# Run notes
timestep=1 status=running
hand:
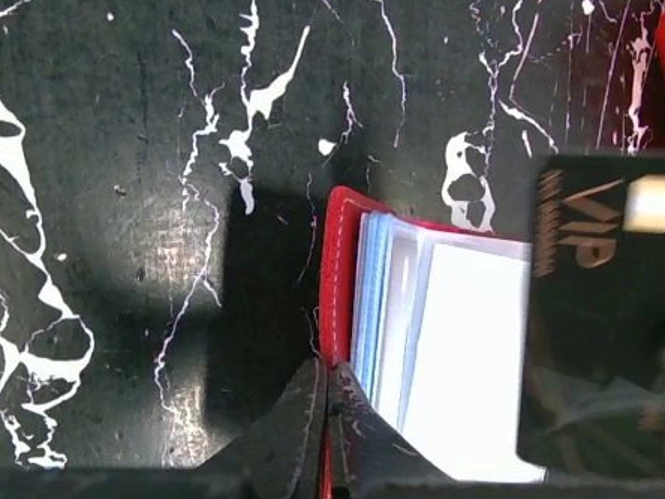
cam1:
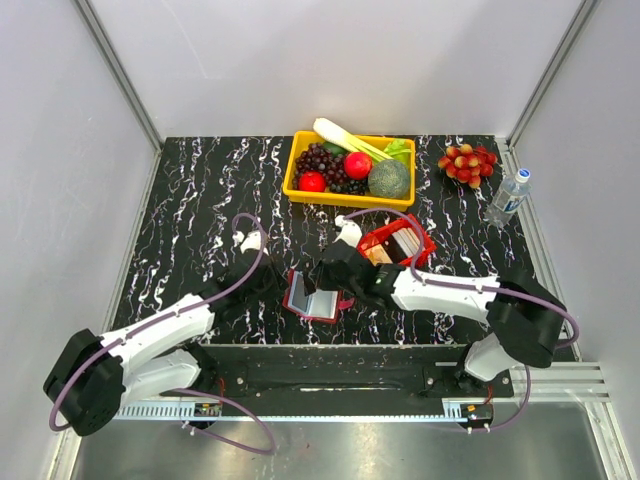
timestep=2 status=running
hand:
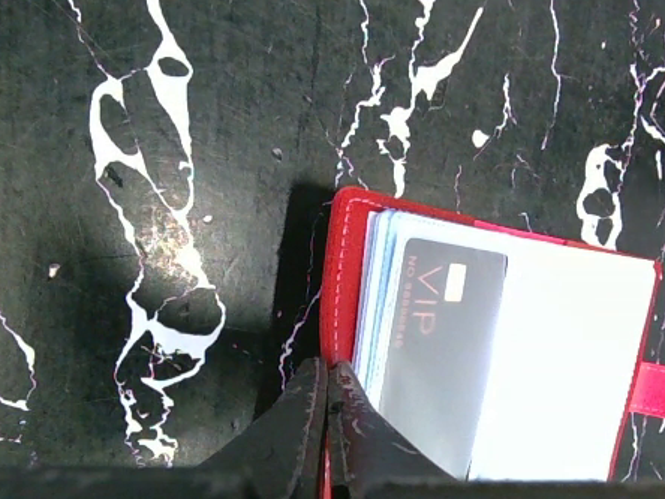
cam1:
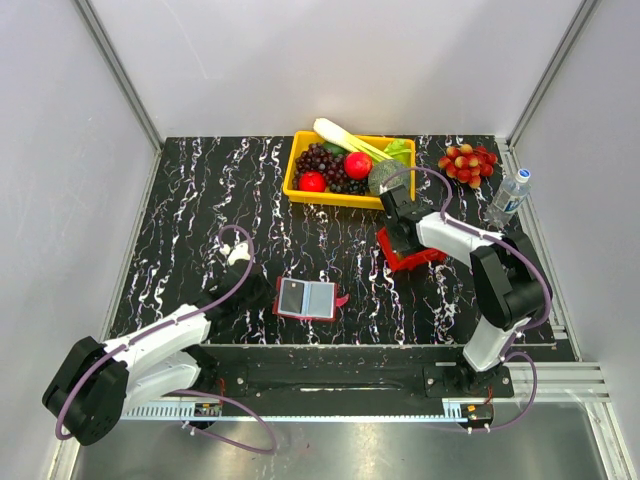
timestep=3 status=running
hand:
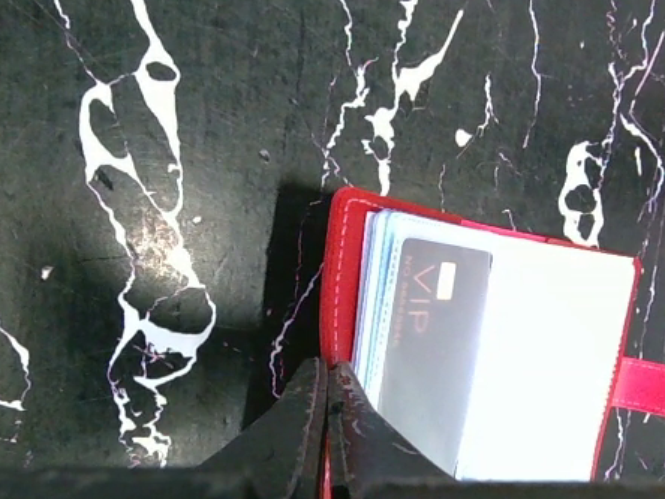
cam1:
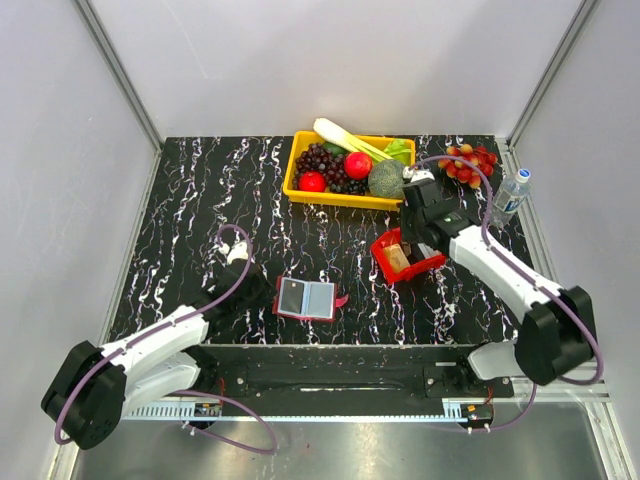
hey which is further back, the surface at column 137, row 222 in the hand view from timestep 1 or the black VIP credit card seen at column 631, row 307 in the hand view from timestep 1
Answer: The surface at column 137, row 222 in the hand view from timestep 1, it's more distant.
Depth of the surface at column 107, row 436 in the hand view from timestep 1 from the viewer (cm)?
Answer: 17.9 cm or so.
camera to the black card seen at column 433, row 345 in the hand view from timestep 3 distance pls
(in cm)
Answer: Roughly 17.0 cm from the viewpoint.
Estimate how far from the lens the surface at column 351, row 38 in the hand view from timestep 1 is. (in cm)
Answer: Estimated at 20.6 cm.
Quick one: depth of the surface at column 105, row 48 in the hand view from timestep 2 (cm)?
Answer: I'd say 13.9 cm.
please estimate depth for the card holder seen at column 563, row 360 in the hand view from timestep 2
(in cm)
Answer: 20.7 cm, roughly.
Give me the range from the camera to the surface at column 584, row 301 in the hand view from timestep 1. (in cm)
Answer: Looks like 13.5 cm.
